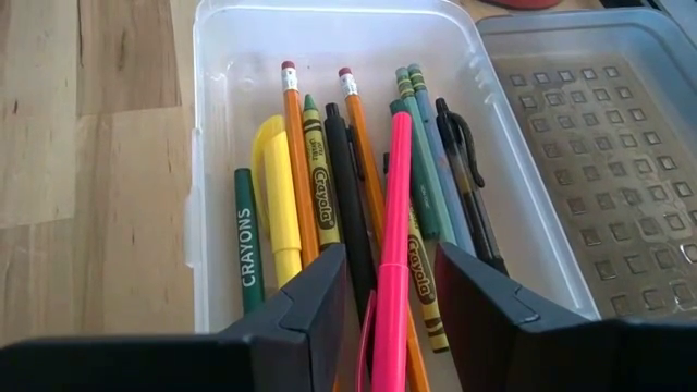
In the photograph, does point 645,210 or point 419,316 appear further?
point 645,210

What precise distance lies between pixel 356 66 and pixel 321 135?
5.5 cm

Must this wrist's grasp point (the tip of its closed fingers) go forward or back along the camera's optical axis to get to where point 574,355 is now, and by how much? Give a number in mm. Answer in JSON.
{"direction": "back", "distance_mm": 64}

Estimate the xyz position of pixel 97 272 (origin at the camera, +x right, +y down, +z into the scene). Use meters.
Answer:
(-0.101, 0.029, 0.137)

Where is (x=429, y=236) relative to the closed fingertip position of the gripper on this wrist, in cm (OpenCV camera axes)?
(2.4, -0.1, 5.1)

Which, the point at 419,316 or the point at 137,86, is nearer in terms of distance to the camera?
the point at 419,316

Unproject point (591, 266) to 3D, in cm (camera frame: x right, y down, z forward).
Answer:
(12.0, 3.4, 17.7)

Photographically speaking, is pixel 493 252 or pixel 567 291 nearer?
pixel 567 291

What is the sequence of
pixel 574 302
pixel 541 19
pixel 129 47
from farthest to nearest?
pixel 541 19 → pixel 129 47 → pixel 574 302

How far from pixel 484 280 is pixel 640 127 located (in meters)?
0.224

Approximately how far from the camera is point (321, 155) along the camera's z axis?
161mm

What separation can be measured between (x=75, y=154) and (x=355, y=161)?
4.91 inches

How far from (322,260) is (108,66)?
16.4cm

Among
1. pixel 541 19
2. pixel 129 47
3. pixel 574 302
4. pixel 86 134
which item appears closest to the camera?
pixel 574 302

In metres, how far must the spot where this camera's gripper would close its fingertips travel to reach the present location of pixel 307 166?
0.069

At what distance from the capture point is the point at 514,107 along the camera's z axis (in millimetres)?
211

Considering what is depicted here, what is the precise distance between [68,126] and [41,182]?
0.028m

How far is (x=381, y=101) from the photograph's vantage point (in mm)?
195

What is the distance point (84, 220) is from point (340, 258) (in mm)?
119

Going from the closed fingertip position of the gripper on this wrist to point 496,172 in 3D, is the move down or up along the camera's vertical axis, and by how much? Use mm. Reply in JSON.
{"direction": "up", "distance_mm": 31}

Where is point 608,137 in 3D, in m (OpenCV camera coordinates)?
(0.157, -0.038, 0.217)

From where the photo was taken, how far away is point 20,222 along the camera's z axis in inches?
5.48

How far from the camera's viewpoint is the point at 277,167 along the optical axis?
5.97 inches

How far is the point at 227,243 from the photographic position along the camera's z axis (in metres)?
0.152

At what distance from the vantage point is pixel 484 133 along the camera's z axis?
0.177 m

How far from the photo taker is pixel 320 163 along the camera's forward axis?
0.159 meters

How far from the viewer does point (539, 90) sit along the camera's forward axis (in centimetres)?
22.1
